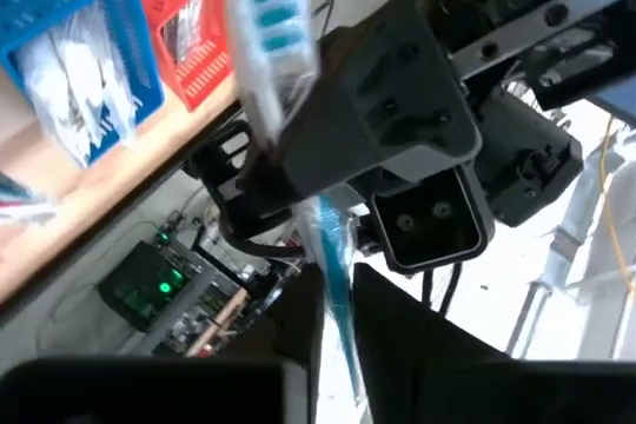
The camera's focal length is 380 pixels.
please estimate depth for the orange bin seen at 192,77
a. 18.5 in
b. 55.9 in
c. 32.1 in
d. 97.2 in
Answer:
a
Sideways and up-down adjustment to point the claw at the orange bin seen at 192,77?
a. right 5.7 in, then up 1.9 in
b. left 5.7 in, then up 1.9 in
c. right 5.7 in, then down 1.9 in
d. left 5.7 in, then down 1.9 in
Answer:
b
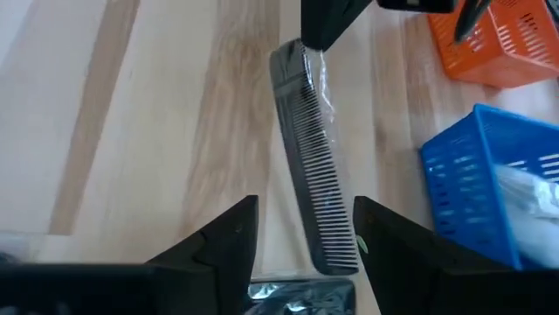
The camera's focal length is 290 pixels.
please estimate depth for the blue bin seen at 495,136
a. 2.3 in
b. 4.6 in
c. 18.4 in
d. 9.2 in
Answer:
d
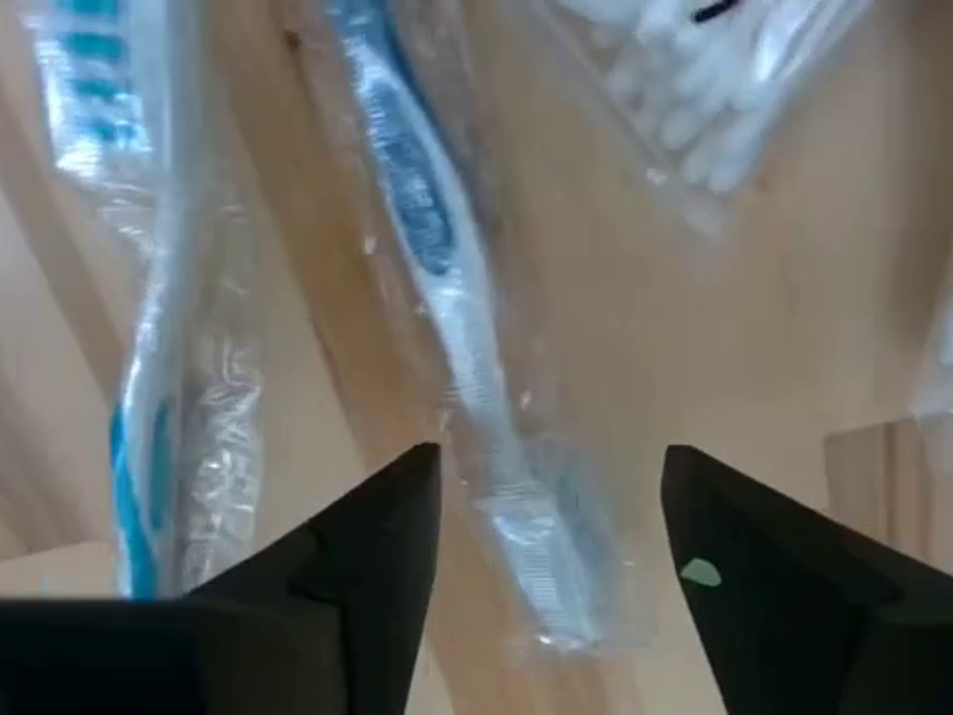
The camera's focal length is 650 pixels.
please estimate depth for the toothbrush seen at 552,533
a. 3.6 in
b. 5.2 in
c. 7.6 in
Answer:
b
